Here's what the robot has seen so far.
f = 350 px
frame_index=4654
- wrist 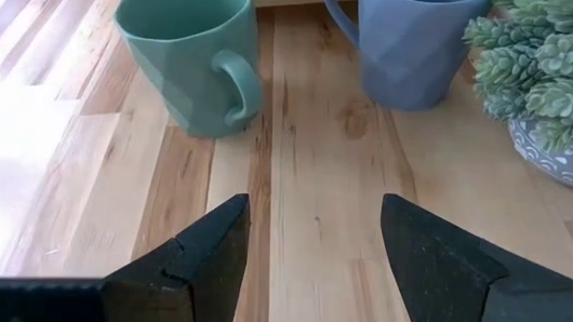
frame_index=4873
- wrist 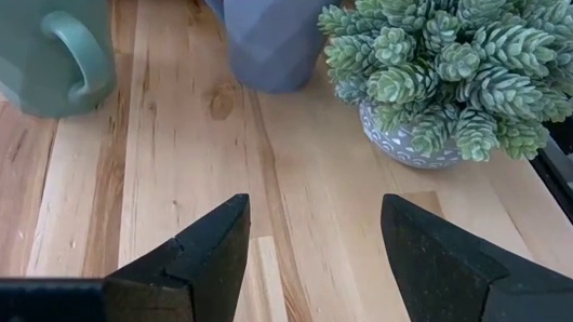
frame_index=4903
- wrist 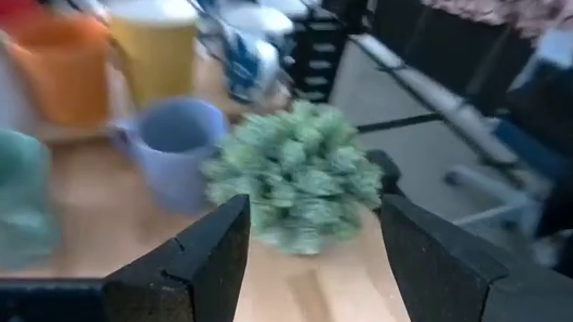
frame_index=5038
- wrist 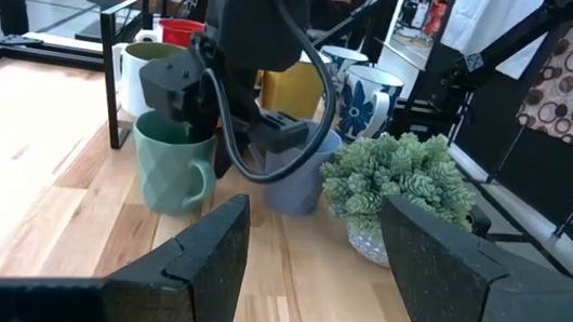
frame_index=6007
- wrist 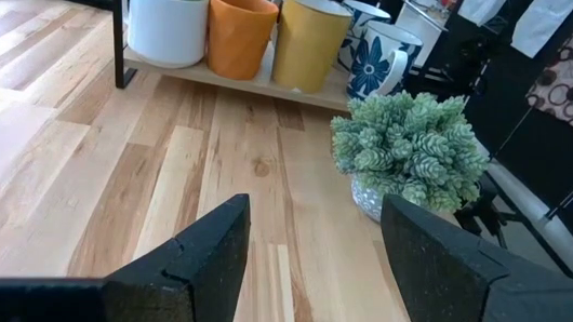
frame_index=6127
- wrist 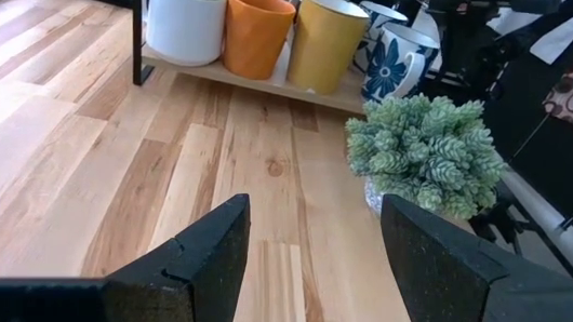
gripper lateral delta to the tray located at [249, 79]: Left by 7 cm
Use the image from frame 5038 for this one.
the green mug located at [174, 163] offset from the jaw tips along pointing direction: 23 cm
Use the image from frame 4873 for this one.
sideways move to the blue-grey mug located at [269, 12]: Left by 2 cm
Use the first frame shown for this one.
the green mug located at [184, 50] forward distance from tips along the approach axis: 11 cm
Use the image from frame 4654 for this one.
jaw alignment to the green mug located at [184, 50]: Left by 7 cm; up by 4 cm
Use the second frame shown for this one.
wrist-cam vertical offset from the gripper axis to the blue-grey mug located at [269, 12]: Up by 6 cm
